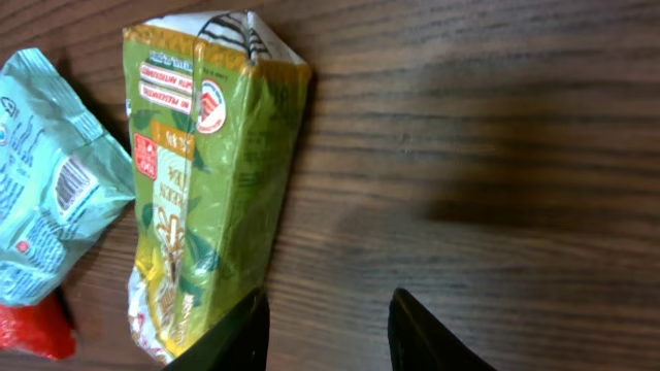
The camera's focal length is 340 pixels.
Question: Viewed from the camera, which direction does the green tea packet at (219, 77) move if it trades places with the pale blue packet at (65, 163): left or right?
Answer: left

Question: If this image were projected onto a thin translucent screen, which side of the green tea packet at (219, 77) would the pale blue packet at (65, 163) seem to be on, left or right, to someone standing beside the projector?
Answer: left

